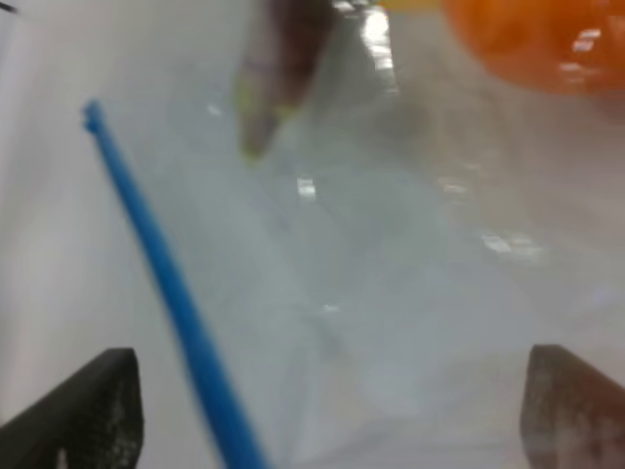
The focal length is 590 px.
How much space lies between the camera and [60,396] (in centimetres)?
9.6

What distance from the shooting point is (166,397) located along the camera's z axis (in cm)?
32.3

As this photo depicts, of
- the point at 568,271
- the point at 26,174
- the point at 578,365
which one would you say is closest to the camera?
the point at 578,365

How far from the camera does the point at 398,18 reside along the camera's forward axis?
243 mm

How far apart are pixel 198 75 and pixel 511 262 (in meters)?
0.233

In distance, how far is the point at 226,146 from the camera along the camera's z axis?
0.320 m

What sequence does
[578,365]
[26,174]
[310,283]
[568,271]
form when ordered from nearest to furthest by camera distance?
1. [578,365]
2. [568,271]
3. [310,283]
4. [26,174]

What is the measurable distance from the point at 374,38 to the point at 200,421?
201 millimetres

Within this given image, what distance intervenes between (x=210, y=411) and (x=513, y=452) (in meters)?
0.159

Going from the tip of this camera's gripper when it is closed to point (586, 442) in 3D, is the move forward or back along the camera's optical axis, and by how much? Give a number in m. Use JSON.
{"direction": "back", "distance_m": 0.025}

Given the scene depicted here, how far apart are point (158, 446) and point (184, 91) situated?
206 mm

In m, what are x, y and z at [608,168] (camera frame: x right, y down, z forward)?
(0.086, -0.020, 0.171)

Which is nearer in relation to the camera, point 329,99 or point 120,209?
point 329,99

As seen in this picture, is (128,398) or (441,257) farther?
(441,257)

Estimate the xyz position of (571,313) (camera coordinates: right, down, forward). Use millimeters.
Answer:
(76, 22, 173)

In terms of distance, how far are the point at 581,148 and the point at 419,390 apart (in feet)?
0.314

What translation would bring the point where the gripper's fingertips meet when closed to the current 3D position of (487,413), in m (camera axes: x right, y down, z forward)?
(0.051, 0.024, 0.066)

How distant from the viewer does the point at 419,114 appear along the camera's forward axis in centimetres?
22.7

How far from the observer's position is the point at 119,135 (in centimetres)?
41.6

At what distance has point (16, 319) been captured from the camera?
0.497m

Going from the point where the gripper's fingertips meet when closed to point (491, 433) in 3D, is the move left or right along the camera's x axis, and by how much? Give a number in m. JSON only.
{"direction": "right", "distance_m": 0.052}

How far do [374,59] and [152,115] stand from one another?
0.619 feet

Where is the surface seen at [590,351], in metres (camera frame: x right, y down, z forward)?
(0.079, 0.032, 0.168)

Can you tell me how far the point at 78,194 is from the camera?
45.0 centimetres

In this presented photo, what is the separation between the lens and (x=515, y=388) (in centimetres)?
18.3

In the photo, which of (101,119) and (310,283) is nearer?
(310,283)

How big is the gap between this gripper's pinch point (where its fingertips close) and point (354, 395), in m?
0.115
